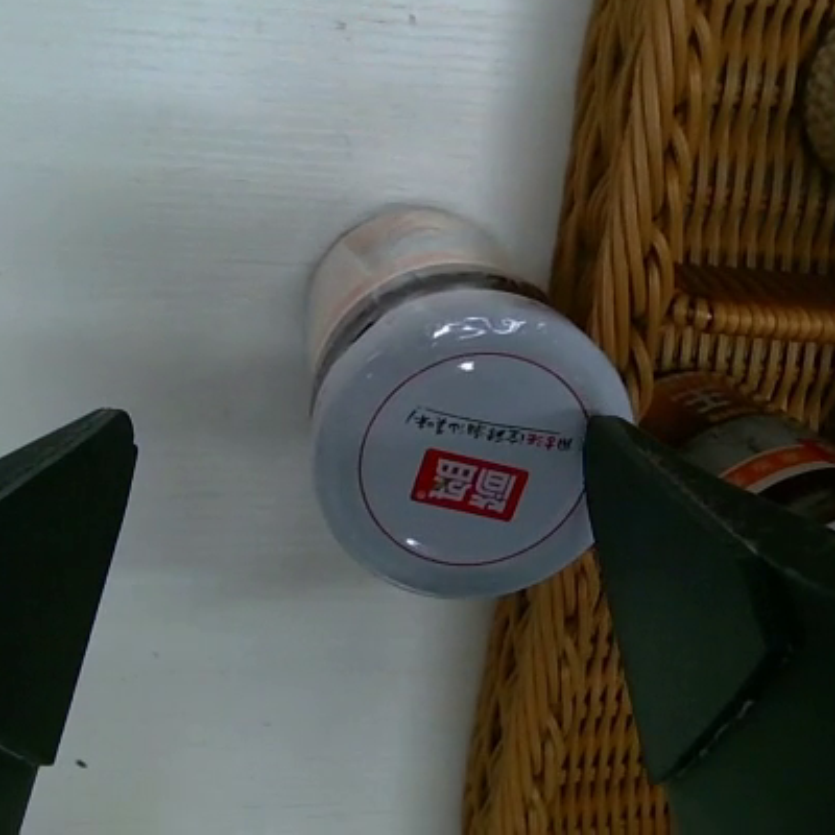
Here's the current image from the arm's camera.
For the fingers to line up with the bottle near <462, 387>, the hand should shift 0.019 metres right.
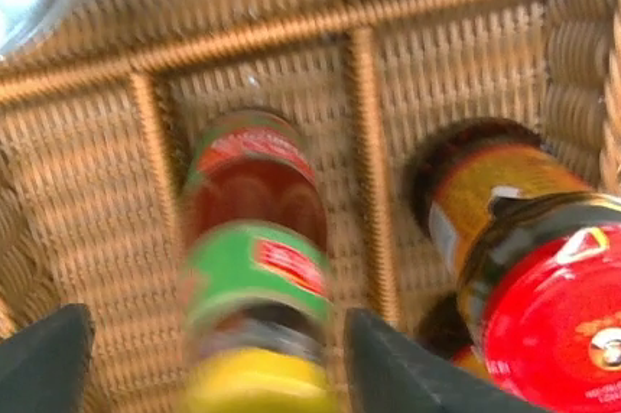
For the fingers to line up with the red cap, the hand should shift 0.107 metres right.
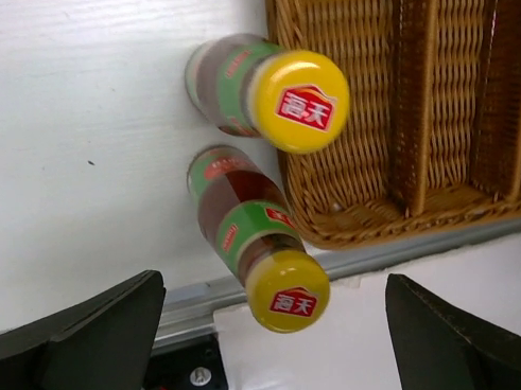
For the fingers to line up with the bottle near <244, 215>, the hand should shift 0.015 metres left.
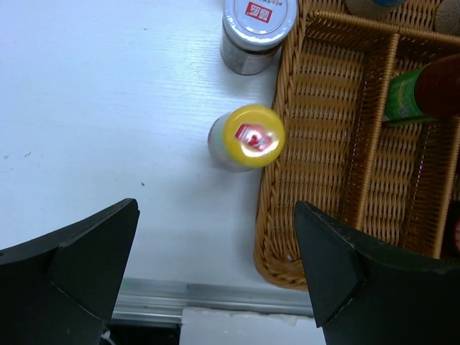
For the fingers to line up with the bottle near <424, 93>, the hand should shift 0.175 metres right.
